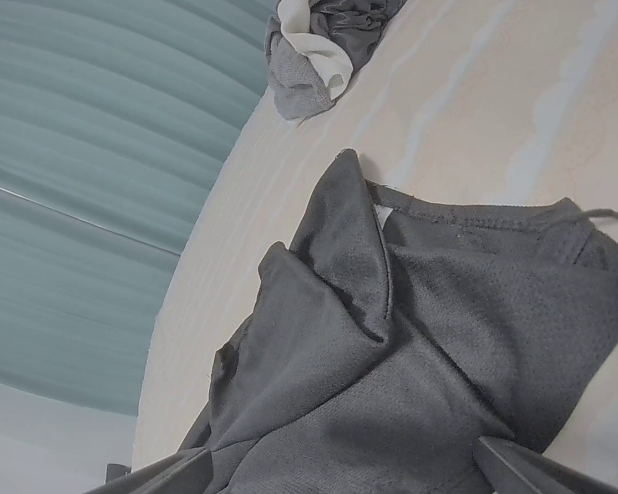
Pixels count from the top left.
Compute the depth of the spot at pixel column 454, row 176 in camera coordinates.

4.9 inches

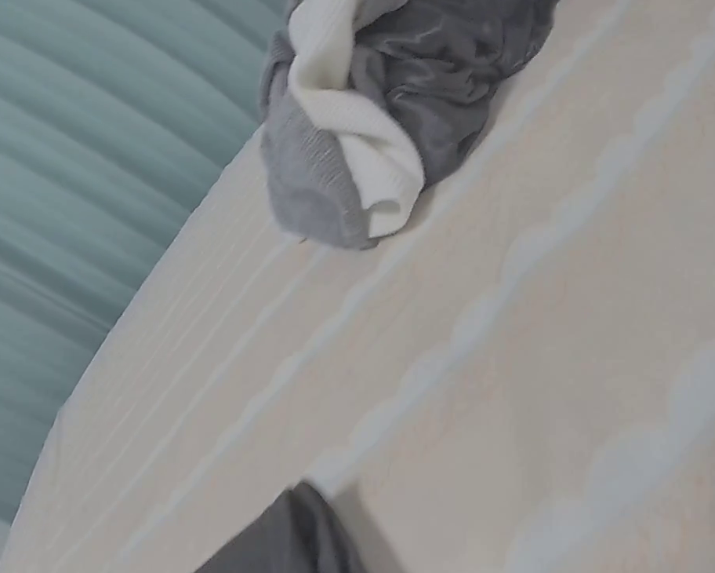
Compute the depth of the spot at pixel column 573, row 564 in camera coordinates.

3.1 inches

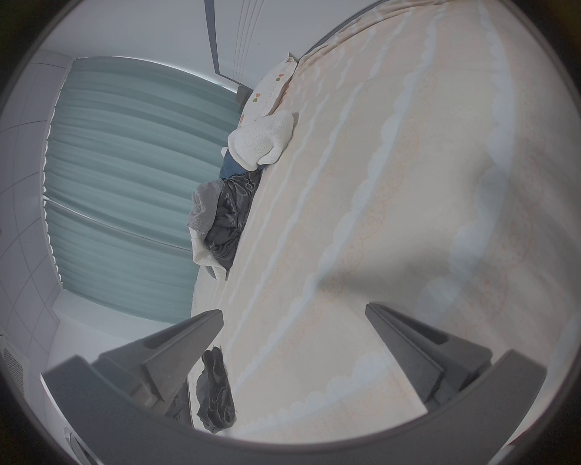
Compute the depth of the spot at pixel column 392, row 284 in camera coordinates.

3.0 inches

